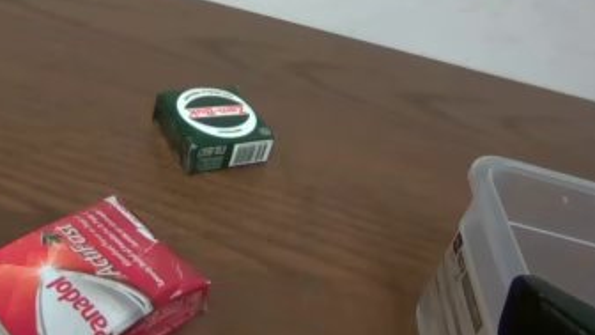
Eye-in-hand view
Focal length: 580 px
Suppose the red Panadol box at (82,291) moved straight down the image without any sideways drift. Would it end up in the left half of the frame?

yes

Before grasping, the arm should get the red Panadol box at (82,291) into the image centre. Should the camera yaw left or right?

left

